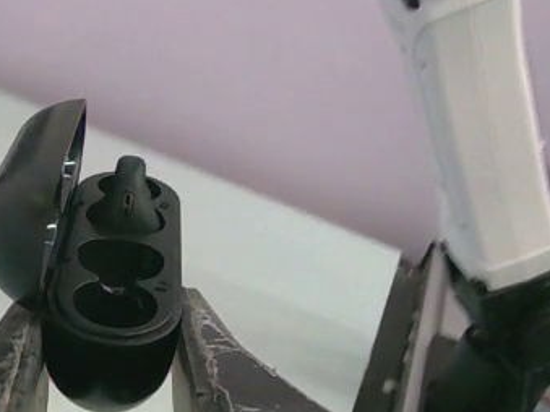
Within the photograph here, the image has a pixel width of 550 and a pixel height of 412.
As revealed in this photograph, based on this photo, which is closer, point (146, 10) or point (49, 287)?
point (49, 287)

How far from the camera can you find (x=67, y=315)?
0.361 ft

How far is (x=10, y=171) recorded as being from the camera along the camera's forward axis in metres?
0.117

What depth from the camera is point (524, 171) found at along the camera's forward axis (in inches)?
16.42

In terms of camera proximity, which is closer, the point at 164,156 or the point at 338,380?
the point at 338,380

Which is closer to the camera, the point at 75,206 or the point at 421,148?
the point at 75,206

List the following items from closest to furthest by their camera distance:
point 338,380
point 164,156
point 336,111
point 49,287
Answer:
point 49,287
point 338,380
point 336,111
point 164,156

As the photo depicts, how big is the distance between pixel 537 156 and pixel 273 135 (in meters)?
0.453

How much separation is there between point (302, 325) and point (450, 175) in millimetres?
227

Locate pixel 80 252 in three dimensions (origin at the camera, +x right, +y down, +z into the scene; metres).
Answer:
(-0.035, 0.008, 0.122)

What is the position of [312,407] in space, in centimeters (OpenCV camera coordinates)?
(0.4, 2.5, 8.9)

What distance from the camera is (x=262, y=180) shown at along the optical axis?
0.863 metres

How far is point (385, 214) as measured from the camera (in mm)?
842

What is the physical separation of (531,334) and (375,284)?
0.853 feet

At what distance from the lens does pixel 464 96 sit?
39.0cm

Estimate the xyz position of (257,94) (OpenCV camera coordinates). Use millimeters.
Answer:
(-25, -130, 830)

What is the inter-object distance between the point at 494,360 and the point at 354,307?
17.7 cm

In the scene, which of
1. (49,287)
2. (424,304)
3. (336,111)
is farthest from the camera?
(336,111)

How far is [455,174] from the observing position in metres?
0.417

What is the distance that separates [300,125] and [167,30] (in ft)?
0.639

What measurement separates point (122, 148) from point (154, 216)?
2.345 ft

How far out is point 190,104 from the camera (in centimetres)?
85.2

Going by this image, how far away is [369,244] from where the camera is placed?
2.598ft
